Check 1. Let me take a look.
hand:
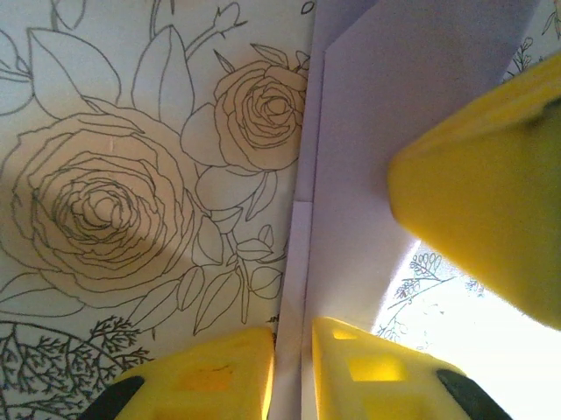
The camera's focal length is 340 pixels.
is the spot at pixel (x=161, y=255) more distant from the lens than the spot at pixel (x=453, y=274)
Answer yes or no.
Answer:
no
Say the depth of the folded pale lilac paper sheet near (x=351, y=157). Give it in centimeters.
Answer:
9.0 centimeters
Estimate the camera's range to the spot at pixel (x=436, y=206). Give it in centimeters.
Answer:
6.7 centimeters
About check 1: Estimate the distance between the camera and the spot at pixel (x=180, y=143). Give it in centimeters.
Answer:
7.6 centimeters
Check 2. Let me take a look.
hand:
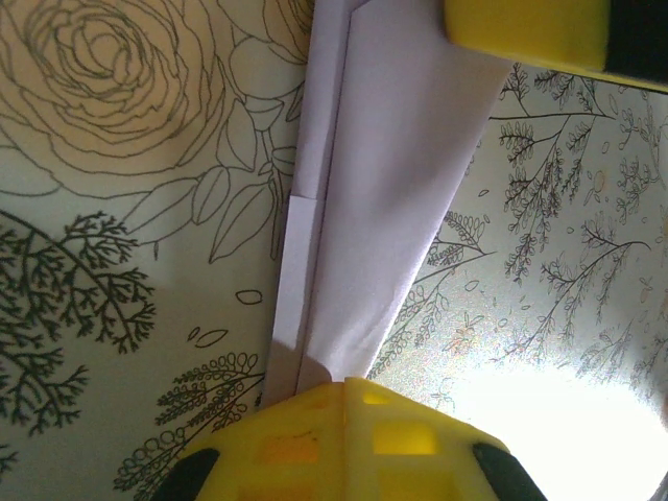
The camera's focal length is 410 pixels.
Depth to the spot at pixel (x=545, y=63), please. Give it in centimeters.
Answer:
7.7 centimeters
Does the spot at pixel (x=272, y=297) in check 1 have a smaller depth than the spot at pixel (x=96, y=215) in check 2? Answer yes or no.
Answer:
no
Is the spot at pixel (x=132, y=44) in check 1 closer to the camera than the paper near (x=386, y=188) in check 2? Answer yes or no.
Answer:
yes
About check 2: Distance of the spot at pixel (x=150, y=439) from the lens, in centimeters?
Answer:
7.1 centimeters
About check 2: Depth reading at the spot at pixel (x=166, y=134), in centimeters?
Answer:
6.7 centimeters
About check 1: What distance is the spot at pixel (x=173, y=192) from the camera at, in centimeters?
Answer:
7.7 centimeters
